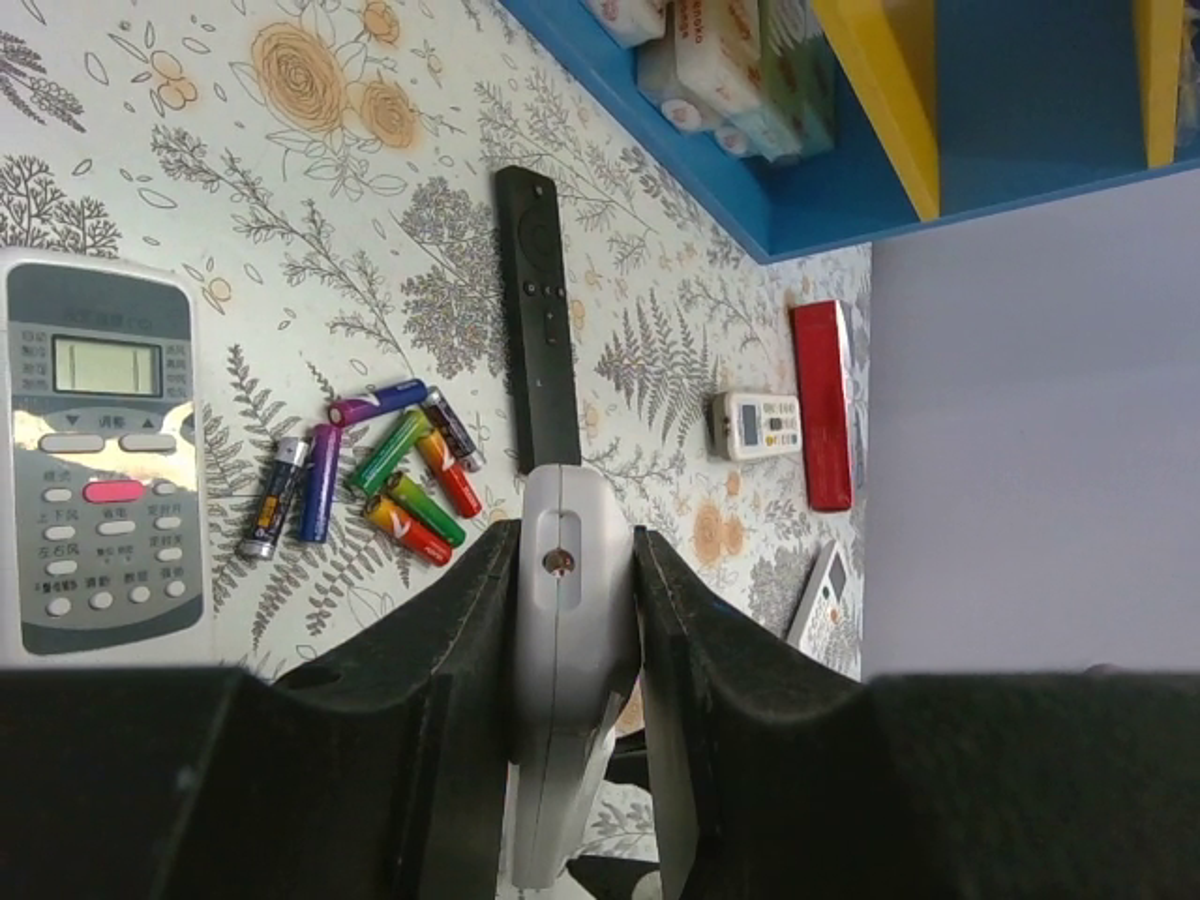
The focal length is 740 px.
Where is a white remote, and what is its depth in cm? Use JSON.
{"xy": [756, 426], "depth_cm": 53.7}
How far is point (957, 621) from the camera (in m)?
0.78
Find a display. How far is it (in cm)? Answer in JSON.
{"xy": [89, 366], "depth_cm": 19.7}
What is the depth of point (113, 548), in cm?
19.8
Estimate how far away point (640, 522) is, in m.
0.45
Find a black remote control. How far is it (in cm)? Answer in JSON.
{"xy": [527, 197], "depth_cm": 35.9}
